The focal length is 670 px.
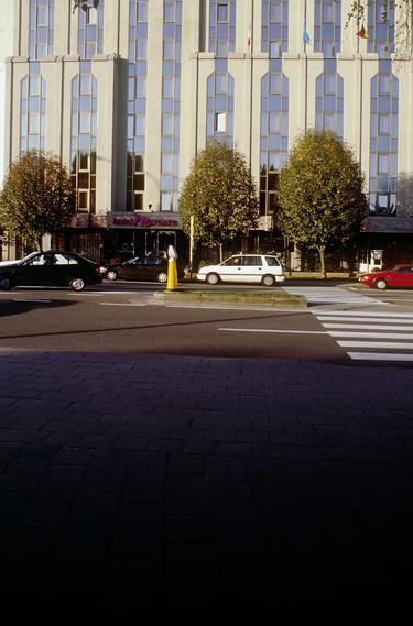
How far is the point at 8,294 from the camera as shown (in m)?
20.4

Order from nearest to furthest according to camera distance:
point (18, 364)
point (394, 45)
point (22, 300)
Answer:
point (18, 364) < point (394, 45) < point (22, 300)

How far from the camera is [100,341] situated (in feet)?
36.1

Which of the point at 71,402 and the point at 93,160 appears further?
the point at 93,160

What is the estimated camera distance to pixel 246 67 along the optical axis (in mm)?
46695

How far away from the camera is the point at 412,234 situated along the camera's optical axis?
45950mm

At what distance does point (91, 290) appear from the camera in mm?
22628

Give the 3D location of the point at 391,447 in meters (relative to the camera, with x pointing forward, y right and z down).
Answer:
(4.97, 1.36, 0.99)

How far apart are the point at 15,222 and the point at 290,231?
16994mm

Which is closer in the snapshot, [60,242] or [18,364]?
[18,364]

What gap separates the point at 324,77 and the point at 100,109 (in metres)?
16.2

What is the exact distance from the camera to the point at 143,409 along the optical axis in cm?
599

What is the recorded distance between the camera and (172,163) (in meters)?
48.0

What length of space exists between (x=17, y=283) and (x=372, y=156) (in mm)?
31809

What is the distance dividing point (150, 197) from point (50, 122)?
9347 mm

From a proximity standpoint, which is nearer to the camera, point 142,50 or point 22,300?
point 22,300

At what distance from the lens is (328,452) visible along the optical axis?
482 centimetres

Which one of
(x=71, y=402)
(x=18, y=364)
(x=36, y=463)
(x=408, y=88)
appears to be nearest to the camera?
(x=36, y=463)

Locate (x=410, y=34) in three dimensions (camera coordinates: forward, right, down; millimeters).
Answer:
(8784, 2746, -3753)

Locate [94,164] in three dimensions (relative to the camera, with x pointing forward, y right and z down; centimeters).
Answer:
(4797, -813, -1076)

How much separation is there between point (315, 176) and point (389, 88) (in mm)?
12430

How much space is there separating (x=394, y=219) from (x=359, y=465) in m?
43.1

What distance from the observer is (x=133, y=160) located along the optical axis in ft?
159
